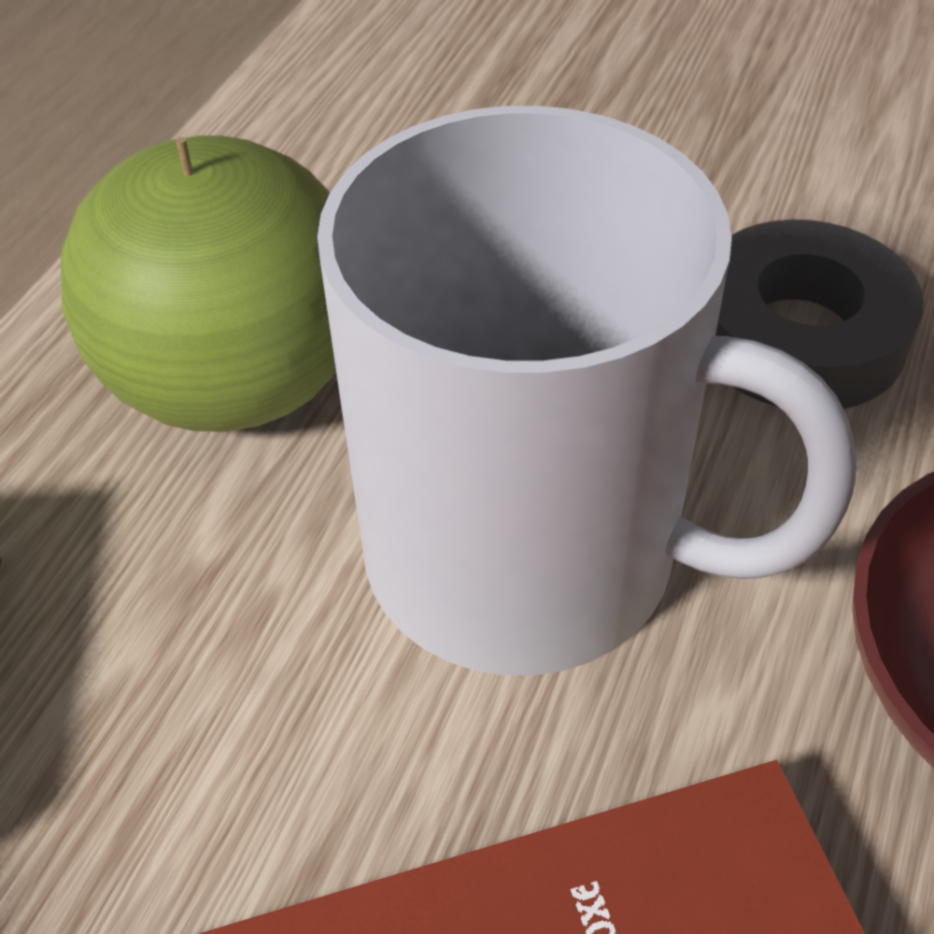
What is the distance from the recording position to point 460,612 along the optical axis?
292 millimetres

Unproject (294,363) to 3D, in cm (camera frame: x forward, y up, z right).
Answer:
(32.6, 2.7, -4.6)

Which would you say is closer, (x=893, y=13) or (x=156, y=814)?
(x=156, y=814)

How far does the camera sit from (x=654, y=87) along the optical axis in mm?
474

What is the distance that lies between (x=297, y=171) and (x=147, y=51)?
1628mm

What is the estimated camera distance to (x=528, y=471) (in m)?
0.25

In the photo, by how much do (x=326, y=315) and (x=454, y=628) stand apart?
3.60 inches

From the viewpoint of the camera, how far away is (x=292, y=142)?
45.6 cm

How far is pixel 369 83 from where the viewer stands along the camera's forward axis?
1.574 feet

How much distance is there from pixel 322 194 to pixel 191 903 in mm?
184

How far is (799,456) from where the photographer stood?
35.4 cm

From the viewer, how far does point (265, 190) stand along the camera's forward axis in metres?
0.32

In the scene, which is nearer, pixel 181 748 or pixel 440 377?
pixel 440 377

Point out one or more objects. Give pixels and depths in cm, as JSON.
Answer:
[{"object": "mug", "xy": [552, 454], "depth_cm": 24.4}]

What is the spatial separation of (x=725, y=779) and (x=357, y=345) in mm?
126

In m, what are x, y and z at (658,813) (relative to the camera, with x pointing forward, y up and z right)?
(0.269, -0.076, 0.042)

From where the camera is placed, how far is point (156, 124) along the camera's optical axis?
1693 millimetres

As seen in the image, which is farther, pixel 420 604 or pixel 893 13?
pixel 893 13
